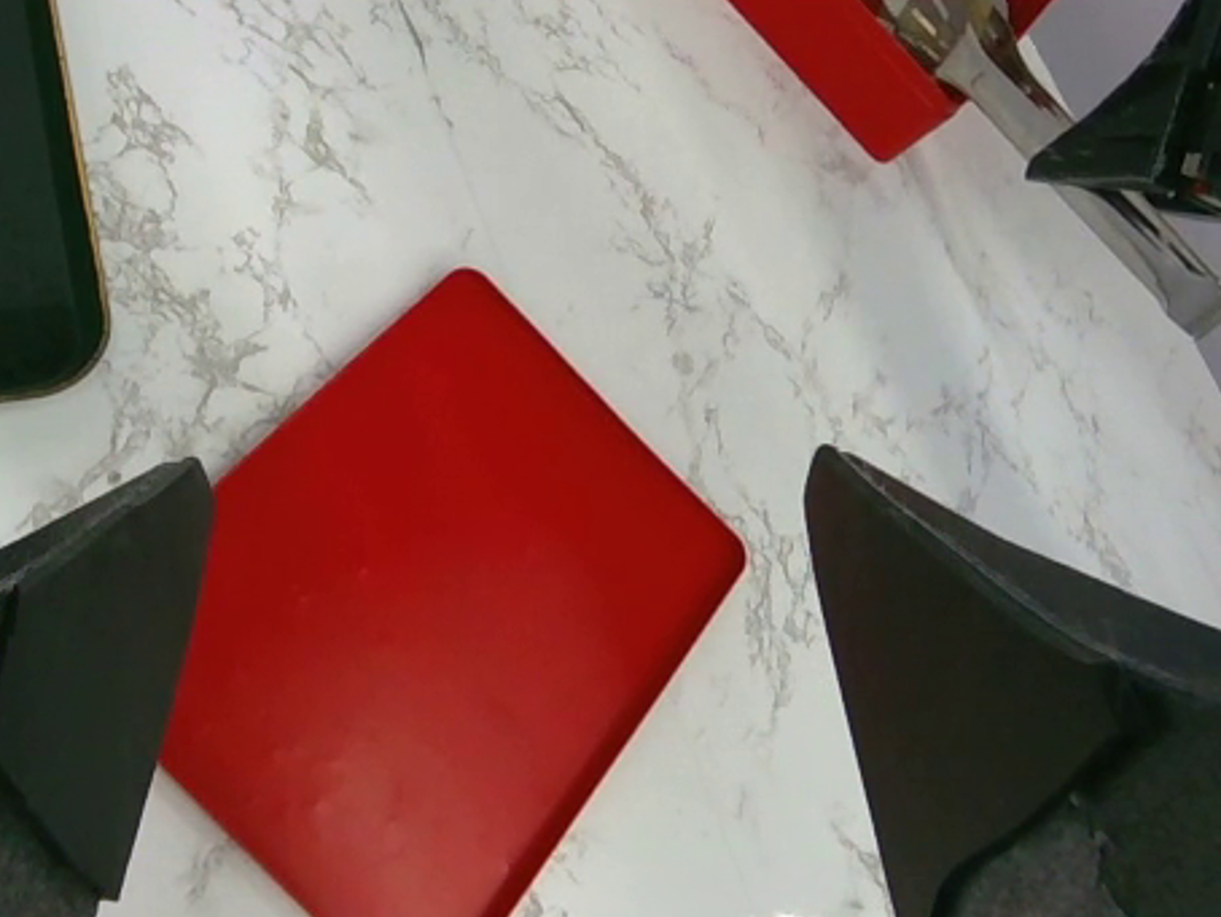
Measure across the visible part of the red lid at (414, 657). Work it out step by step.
True span ≈ 24.4 cm
Edges: (235, 837), (634, 438)
Span in the image = √((634 − 235)² + (837 − 438)²) = 564 px
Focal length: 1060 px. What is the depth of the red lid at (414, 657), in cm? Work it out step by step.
Distance from the camera = focal length × true span ÷ span in the image = 1060 × 24.4 ÷ 564 = 45.9 cm
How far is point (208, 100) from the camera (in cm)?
49.0
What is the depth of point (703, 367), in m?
0.552
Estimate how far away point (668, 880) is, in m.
0.444
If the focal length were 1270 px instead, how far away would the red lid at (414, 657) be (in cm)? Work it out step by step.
Distance from the camera = focal length × true span ÷ span in the image = 1270 × 24.4 ÷ 564 = 54.9 cm
